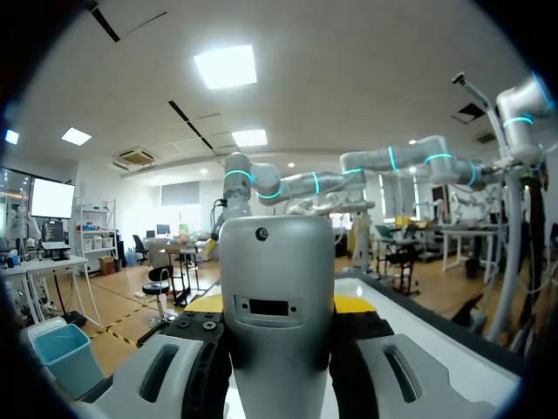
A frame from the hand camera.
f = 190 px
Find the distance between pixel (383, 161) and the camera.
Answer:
Roughly 675 millimeters from the viewpoint.
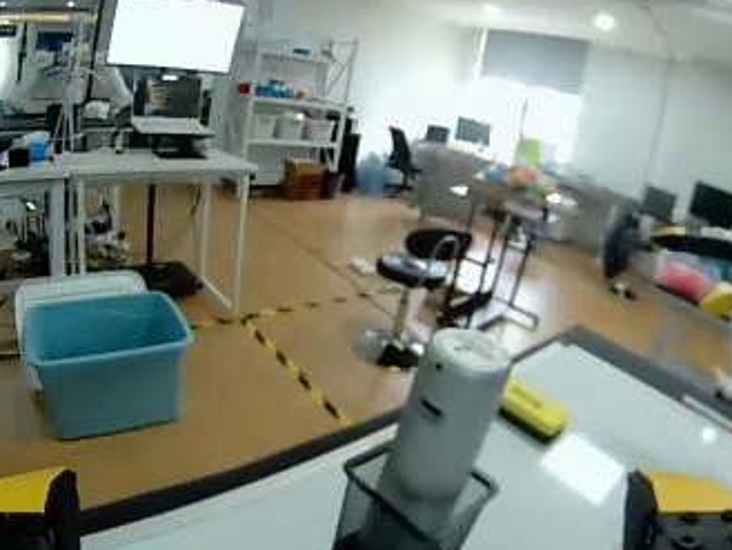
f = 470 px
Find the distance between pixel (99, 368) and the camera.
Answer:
Roughly 1190 millimeters from the viewpoint.
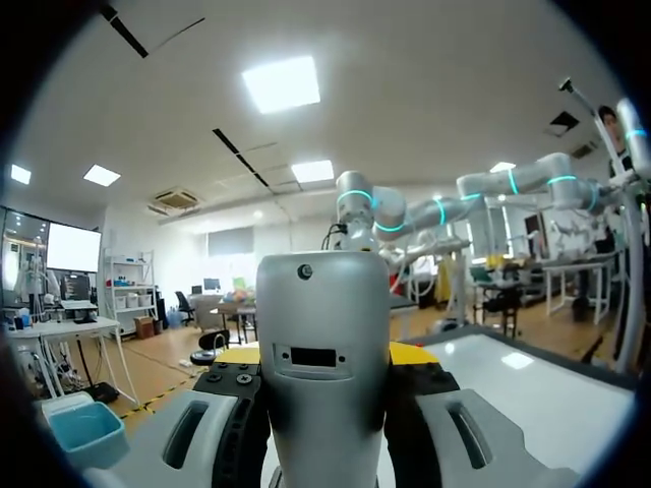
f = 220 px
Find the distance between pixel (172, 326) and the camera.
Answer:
Roughly 3656 millimeters from the viewpoint.
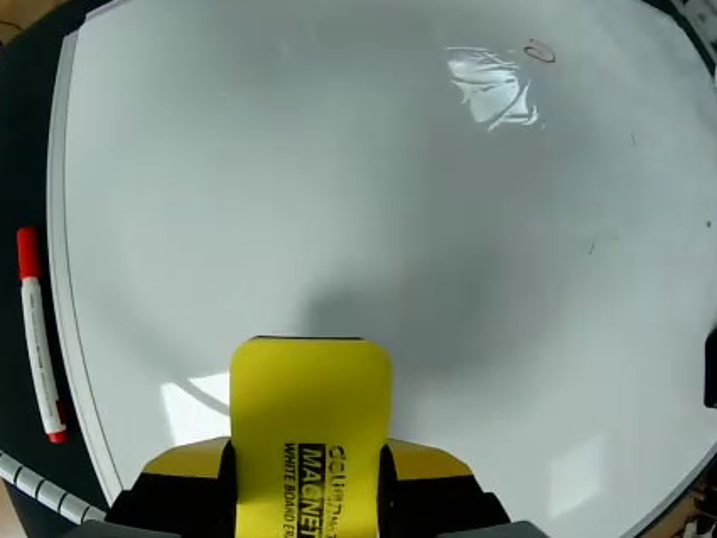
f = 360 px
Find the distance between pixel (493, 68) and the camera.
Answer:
Roughly 214 millimeters from the viewpoint.
